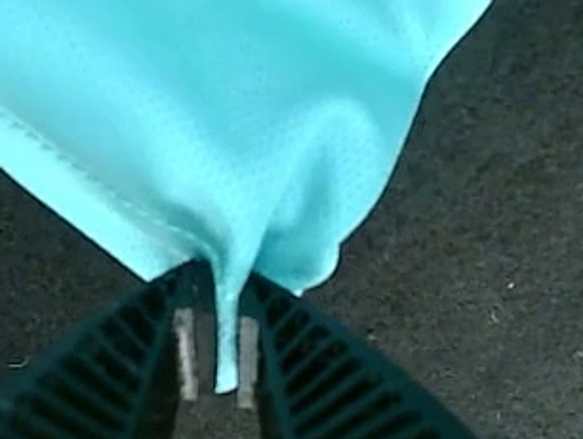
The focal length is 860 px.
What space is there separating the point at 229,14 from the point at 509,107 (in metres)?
0.057

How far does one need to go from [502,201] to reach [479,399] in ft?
0.182

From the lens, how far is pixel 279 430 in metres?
0.099

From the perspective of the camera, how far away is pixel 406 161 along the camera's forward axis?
0.545 ft

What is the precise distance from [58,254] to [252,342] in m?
0.084

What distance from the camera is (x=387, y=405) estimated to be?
0.101 metres

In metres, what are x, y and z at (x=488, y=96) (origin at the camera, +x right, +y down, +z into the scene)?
(0.036, -0.023, 0.157)

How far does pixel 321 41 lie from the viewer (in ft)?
0.441

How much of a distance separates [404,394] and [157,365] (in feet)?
0.099

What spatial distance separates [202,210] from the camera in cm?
13.4

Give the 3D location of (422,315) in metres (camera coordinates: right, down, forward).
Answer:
(0.028, 0.021, 0.189)

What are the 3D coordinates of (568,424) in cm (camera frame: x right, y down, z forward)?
(6.4, 4.7, 20.4)

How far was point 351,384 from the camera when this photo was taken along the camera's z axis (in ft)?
0.344

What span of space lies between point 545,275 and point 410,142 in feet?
0.140

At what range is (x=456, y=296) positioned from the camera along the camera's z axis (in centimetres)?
18.4

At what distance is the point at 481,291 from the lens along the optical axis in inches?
7.21

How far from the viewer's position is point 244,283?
0.434 ft
